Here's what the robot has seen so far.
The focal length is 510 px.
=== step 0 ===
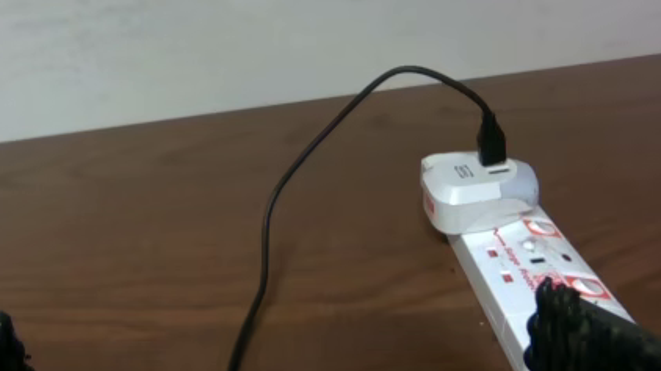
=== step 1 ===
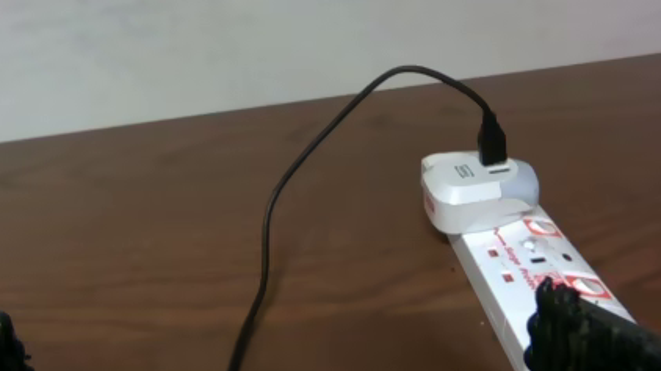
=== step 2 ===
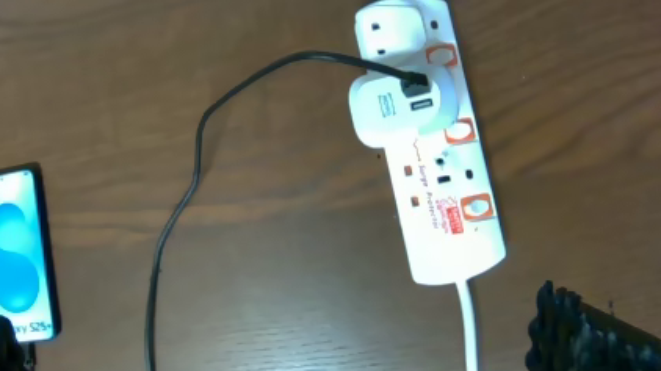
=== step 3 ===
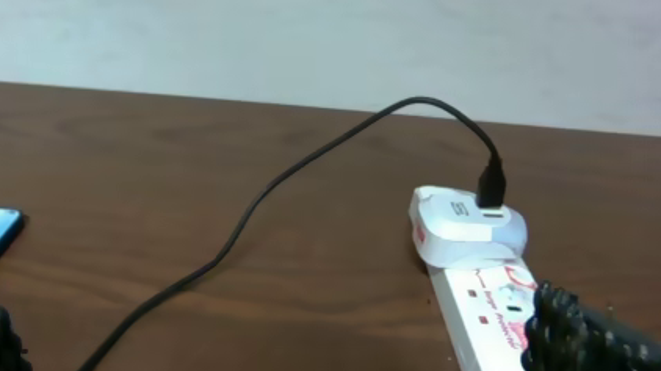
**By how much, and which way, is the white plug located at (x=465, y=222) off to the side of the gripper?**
Right: 13.1 cm.

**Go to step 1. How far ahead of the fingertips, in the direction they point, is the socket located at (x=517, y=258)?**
About 18.3 cm.

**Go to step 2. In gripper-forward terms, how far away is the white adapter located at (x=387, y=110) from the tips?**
About 24.9 cm.

